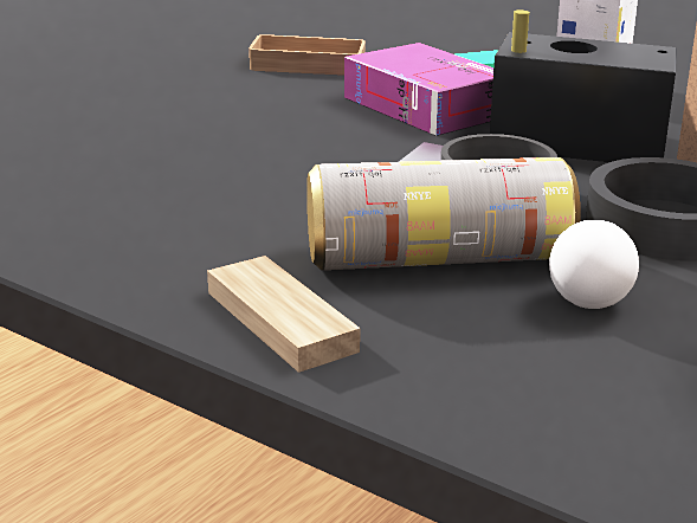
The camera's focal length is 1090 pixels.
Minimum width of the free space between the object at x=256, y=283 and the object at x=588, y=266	10.0 centimetres
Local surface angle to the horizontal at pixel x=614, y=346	0°
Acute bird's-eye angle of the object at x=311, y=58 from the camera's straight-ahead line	84°
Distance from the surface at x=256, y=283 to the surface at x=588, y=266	15.5 centimetres
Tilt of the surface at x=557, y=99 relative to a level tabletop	90°
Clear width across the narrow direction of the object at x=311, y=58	4.2 centimetres
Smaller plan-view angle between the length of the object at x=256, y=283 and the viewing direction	32°
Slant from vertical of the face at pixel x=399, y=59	90°
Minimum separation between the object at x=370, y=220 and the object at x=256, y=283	1.8 centimetres
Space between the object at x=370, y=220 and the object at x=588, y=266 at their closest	0.9 centimetres
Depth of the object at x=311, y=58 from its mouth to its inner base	1.4 centimetres
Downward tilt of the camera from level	26°
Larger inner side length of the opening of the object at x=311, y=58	8.4 centimetres
